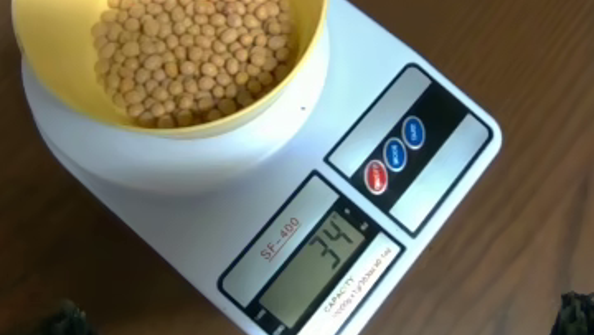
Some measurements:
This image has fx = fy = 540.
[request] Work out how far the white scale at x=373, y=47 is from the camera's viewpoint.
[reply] Measured from the camera, the white scale at x=373, y=47 is 0.264 metres away.
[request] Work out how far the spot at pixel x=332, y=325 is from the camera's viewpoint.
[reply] Measured from the camera, the spot at pixel x=332, y=325 is 0.236 metres away.
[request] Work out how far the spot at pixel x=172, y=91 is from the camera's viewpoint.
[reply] Measured from the camera, the spot at pixel x=172, y=91 is 0.228 metres away.
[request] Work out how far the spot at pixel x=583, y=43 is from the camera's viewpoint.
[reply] Measured from the camera, the spot at pixel x=583, y=43 is 0.287 metres away.
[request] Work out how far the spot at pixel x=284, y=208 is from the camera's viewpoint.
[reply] Measured from the camera, the spot at pixel x=284, y=208 is 0.244 metres away.
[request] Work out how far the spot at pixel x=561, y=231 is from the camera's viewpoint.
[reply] Measured from the camera, the spot at pixel x=561, y=231 is 0.260 metres away.
